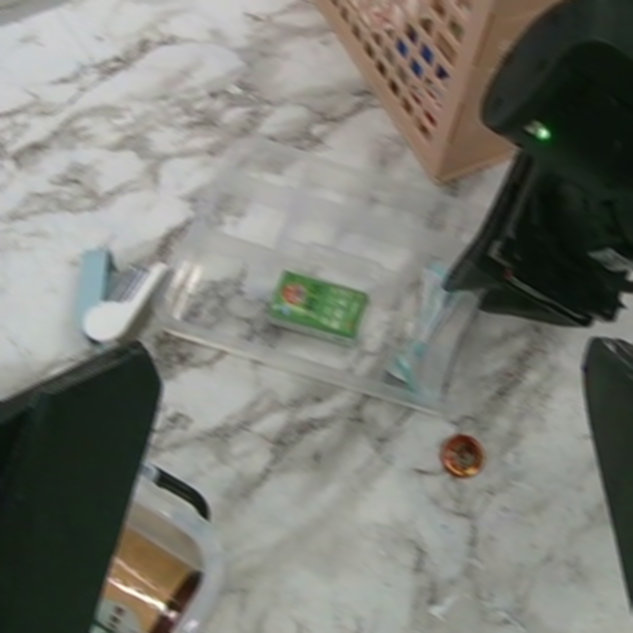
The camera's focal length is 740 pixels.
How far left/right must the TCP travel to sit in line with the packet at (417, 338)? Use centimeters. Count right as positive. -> 1.7
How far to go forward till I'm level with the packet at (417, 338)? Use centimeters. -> 19.4
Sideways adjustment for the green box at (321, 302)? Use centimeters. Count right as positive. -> -4.4
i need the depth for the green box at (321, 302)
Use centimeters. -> 47.1
